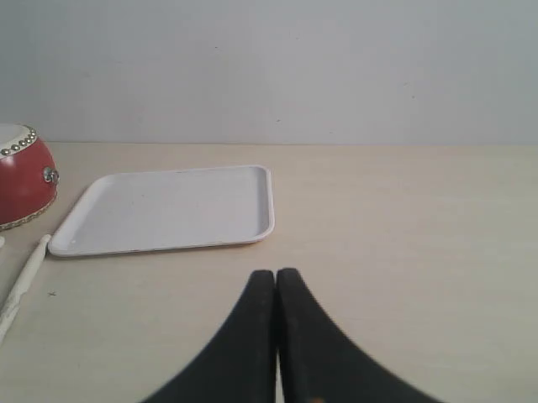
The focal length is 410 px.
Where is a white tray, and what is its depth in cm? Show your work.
Position in the image: (140, 211)
Edges: (67, 217), (271, 202)
Size in the image = sqrt((271 - 67)^2 + (217 - 202)^2) = 205 px
Actual size: about 26.3 cm
Depth = focal length * actual size / size in the image = 410 * 26.3 / 205 = 52.6 cm
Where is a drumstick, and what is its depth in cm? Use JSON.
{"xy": [23, 283], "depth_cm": 44.1}
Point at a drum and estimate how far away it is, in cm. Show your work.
Position in the image: (29, 175)
Edges: (29, 128), (29, 220)
Size in the image = 220 - 128 = 92 px
Actual size: about 12.1 cm
Depth = focal length * actual size / size in the image = 410 * 12.1 / 92 = 53.9 cm
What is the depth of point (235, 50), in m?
0.653
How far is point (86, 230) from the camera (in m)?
0.518
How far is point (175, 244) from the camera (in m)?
0.479
